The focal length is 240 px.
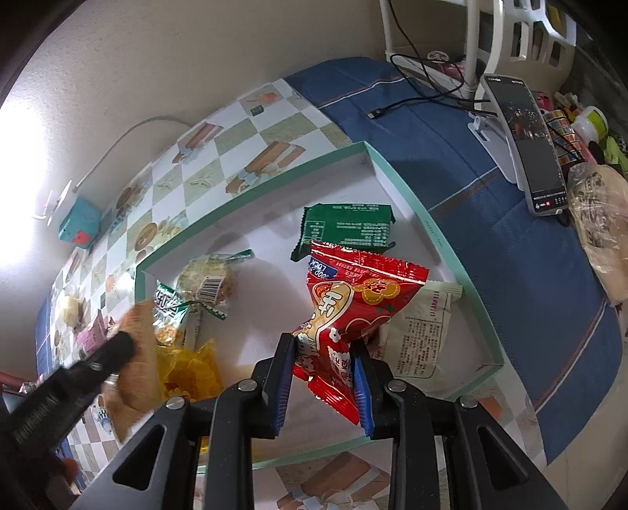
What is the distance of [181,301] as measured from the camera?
0.635 feet

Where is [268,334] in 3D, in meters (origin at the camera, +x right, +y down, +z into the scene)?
(-0.042, 0.049, 0.198)

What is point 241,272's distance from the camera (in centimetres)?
22.3

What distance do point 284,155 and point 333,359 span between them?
0.809ft

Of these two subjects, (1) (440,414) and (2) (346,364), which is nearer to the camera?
(1) (440,414)

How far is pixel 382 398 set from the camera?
73mm

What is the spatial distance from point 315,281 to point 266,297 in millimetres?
86

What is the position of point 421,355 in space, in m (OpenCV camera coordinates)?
(0.071, 0.054, 0.149)

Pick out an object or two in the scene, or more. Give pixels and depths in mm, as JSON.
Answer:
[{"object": "green packet", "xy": [345, 230], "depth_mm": 183}, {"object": "round cracker pack", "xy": [206, 281], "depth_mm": 186}, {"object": "green-white bag", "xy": [171, 314], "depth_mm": 194}, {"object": "red snack bag", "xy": [353, 302], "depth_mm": 104}, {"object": "stand", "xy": [495, 145], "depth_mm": 206}, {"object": "yellow wrapper", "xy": [188, 369], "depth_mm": 156}]

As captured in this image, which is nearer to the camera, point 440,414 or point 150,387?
point 440,414

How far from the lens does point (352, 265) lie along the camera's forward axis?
12.3cm

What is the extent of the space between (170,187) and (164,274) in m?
0.16

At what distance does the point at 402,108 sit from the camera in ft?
0.84

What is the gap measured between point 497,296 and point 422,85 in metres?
0.34

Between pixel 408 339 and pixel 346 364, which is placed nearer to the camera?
pixel 346 364

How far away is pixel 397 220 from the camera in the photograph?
0.21 metres

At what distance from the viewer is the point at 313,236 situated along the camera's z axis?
18.7 cm

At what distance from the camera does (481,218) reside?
18.9 cm
